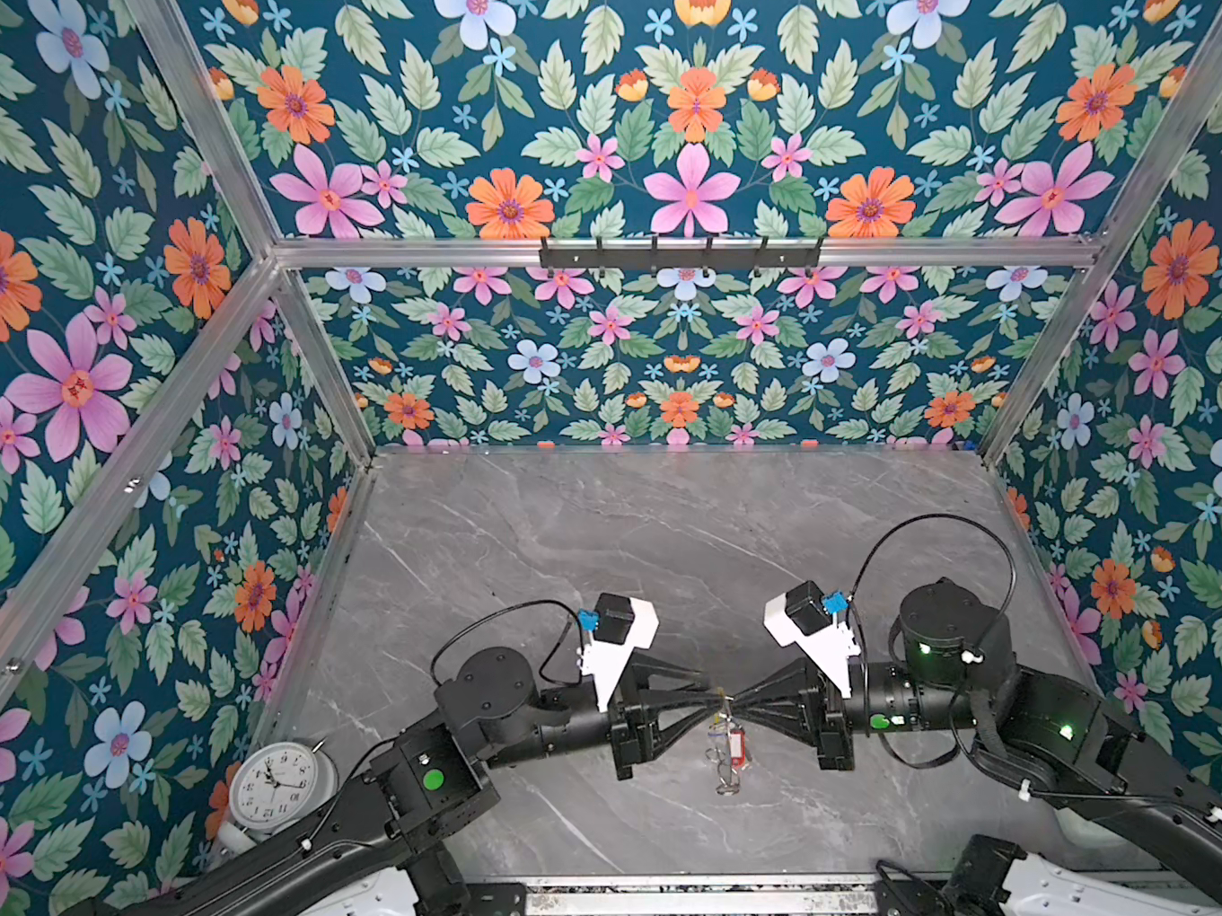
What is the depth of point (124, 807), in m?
0.721
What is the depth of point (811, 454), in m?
1.233
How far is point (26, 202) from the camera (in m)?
0.611
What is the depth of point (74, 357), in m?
0.654
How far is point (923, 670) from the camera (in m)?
0.494
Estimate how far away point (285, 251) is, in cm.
95.3
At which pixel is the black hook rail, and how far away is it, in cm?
(710, 257), 93.3 cm
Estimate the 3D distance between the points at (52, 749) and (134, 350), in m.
0.418
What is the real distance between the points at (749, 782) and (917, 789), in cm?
21.6
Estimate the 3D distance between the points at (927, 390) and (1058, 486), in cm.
26.5
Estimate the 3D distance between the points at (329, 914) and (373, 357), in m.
0.840
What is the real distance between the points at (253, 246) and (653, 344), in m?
0.599
